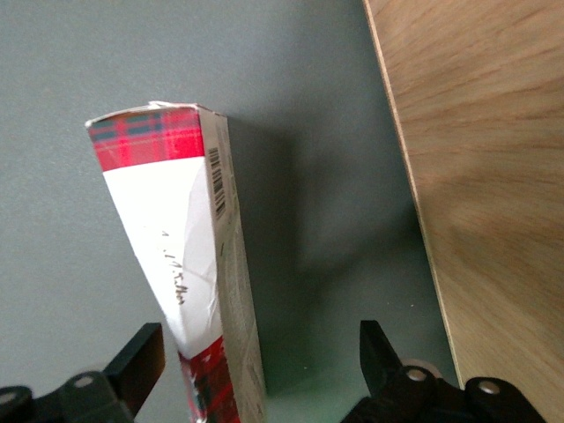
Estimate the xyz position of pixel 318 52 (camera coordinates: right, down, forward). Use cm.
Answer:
(2.1, -10.0, 20.7)

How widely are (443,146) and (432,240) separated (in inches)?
2.90

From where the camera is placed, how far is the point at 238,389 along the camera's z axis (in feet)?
0.508

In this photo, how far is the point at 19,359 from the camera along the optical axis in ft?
0.810

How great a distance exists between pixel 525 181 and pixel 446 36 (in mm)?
62

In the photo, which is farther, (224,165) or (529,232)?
(224,165)

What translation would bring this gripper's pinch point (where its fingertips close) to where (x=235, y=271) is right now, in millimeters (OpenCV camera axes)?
(-14, -23, 17)

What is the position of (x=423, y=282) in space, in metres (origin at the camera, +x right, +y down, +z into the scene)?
(0.098, 0.047, 0.241)

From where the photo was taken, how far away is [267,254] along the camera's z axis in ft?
0.769

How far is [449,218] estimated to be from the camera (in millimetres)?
175

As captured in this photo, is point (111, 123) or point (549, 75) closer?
point (549, 75)

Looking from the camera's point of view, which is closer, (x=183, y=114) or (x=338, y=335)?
(x=183, y=114)

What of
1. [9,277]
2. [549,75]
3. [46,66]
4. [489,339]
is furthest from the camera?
[9,277]

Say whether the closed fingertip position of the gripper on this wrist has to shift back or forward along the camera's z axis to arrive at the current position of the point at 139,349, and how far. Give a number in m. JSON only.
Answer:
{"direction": "back", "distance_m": 0.039}

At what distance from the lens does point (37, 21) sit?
199 millimetres

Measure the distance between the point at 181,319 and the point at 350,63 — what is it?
0.573 feet

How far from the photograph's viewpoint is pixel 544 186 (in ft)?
0.341

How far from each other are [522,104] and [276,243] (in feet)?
0.527

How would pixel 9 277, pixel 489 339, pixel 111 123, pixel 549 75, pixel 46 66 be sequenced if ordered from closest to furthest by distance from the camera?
pixel 549 75 < pixel 111 123 < pixel 489 339 < pixel 46 66 < pixel 9 277

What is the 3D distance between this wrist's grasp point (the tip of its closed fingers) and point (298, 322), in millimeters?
89

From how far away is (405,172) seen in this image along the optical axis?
0.737ft

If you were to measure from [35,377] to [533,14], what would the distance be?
342 mm

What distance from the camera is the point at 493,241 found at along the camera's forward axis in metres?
0.141

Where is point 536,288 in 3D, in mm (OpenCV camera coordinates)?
(91, 26, 123)

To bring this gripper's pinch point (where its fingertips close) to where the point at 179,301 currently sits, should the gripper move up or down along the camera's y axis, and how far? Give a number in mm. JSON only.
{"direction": "up", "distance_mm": 21}

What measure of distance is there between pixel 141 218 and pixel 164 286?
2.6 cm

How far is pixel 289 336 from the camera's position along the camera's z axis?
0.248 m
